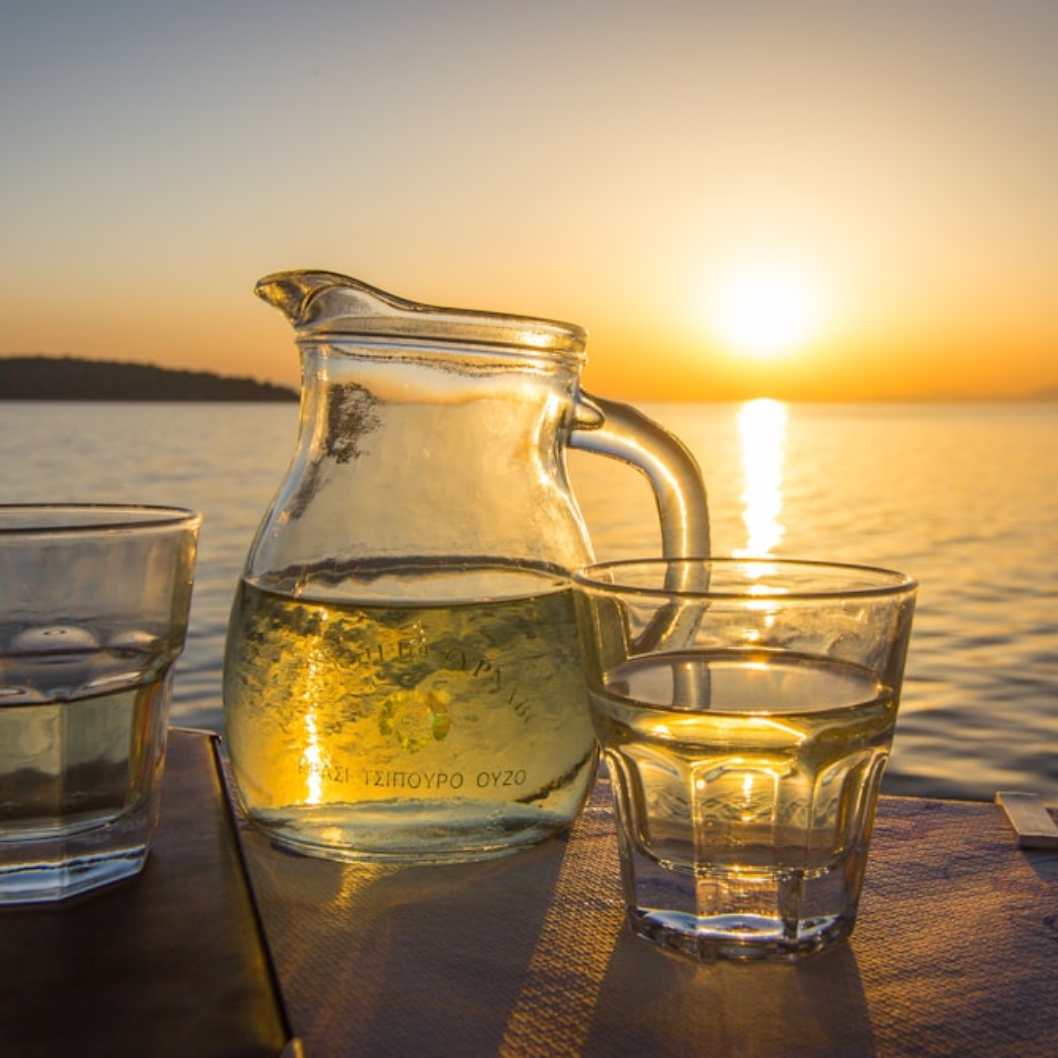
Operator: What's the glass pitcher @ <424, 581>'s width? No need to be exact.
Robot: 106 mm, roughly.
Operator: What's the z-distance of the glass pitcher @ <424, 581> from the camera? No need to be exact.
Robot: 439 mm or so.
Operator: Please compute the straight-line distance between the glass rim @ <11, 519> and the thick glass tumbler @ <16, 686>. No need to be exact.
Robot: About 53 mm.
